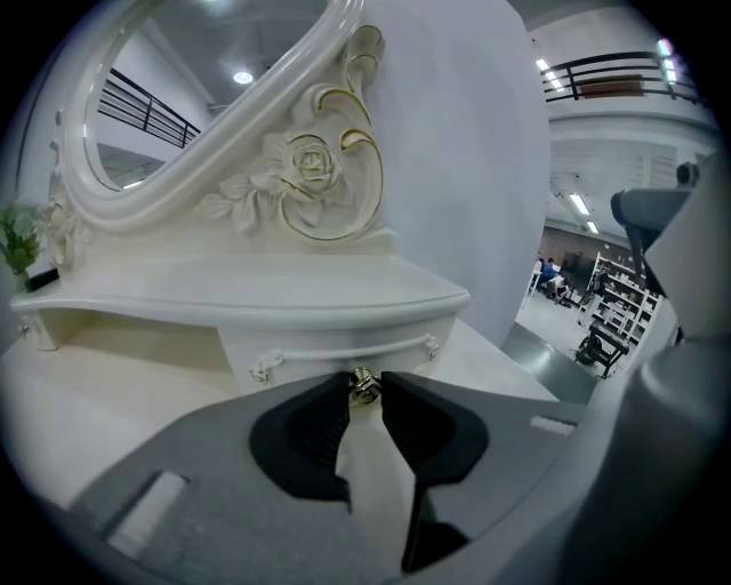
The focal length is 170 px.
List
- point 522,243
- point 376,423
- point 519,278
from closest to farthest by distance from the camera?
1. point 376,423
2. point 522,243
3. point 519,278

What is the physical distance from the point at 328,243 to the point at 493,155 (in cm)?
38.2

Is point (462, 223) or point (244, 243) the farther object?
point (462, 223)

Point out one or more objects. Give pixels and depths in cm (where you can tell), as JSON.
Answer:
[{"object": "drawer", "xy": [331, 343], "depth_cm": 9.9}, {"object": "oval mirror", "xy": [171, 125]}]

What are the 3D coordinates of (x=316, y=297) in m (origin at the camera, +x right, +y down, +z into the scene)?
(-0.028, 0.004, 0.097)

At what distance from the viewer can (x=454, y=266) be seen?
0.317 m

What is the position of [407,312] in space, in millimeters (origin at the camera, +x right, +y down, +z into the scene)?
(27, 14, 111)

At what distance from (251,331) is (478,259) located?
40.3 cm

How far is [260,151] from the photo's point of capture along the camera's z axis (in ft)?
0.444

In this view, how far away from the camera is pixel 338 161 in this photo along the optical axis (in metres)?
0.160

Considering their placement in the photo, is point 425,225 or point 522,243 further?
point 522,243

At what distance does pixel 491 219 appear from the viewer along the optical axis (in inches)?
11.99

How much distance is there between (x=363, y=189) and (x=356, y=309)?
0.161m

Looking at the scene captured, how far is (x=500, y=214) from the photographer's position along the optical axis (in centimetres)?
30.8

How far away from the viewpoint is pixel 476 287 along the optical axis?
1.187 feet

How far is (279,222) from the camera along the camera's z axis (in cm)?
17.0

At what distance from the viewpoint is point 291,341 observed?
8.8 centimetres

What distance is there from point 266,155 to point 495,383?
0.355m
